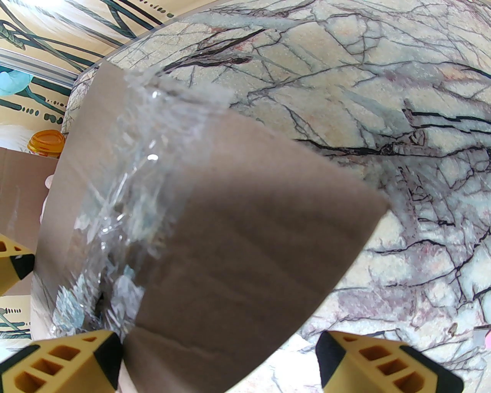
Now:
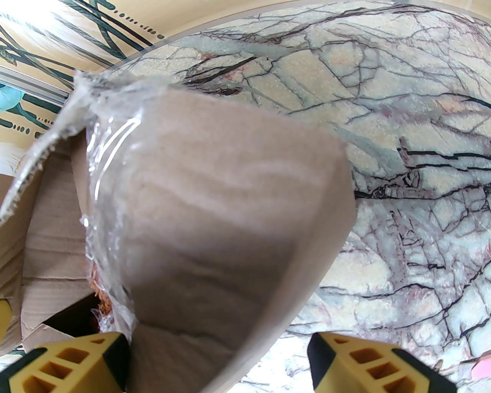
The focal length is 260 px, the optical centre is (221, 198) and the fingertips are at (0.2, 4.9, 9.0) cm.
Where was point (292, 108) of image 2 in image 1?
[301, 73]
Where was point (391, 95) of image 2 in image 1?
[394, 62]
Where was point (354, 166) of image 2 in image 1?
[362, 125]
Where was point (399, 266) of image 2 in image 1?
[410, 221]
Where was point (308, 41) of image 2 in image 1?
[314, 14]
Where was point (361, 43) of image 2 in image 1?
[364, 16]
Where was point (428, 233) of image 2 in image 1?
[436, 190]
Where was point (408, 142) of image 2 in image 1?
[412, 104]
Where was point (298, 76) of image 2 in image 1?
[305, 45]
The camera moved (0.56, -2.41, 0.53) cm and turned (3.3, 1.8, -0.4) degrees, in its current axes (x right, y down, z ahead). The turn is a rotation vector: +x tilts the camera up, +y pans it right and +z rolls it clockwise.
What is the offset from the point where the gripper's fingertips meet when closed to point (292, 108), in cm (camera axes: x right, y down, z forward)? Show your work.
Same point in image 1: (301, 73)
Lens distortion: too large to triangulate
Estimated depth ≈ 22.3 cm
Right of the camera ≈ 6.7 cm
Down from the camera ≈ -8.4 cm
Offset = (right, down, depth) - fingertips = (6.7, -8.4, 22.3) - (0.2, 4.9, 9.0) = (6.5, -13.3, 13.3) cm
Would closing now pinch that exact spot? no
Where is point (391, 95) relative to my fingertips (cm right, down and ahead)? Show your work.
Same point in image 1: (394, 62)
Lens distortion: too large to triangulate
Estimated depth ≈ 17.3 cm
Right of the camera ≈ 15.1 cm
Down from the camera ≈ -9.1 cm
Offset = (right, down, depth) - fingertips = (15.1, -9.1, 17.3) - (0.2, 4.9, 9.0) = (14.9, -14.0, 8.3) cm
Would closing now pinch that exact spot? no
